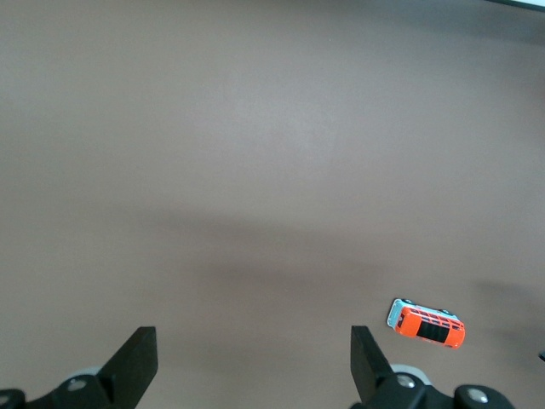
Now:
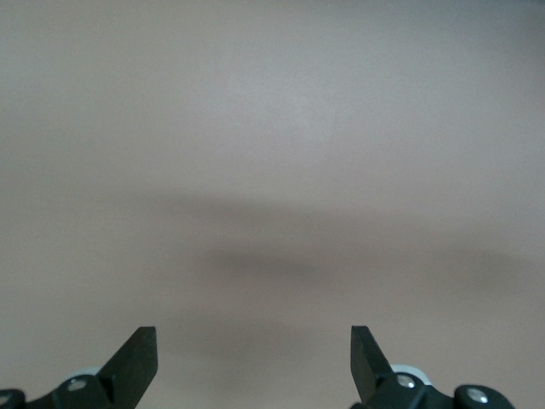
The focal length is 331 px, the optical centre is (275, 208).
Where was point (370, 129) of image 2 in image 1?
[367, 153]
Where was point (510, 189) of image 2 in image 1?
[498, 211]
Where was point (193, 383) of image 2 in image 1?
[194, 397]
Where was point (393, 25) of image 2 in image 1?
[389, 58]
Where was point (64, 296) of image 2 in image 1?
[70, 307]
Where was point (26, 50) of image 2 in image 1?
[49, 75]
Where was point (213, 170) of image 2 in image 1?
[219, 189]
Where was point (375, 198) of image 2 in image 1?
[372, 218]
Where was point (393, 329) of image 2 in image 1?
[390, 344]
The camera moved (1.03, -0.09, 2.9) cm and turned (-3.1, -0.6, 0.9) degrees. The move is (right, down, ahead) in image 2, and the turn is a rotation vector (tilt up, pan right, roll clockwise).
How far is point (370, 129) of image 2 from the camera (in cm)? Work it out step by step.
In image 1: (367, 153)
Lens distortion: small
With the camera's turn undone = (367, 153) rotated by (3.1, 0.6, -0.9) degrees = (371, 133)
Shift in y = 133 − 129 = 4 px, too small to triangulate
Depth ≈ 52.1 cm
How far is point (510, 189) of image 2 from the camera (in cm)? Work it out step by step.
In image 1: (498, 211)
Lens distortion: small
With the camera's turn undone = (498, 211) rotated by (3.1, 0.6, -0.9) degrees = (503, 189)
Shift in x = 503 − 510 = -7 px, too small to triangulate
Depth ≈ 53.9 cm
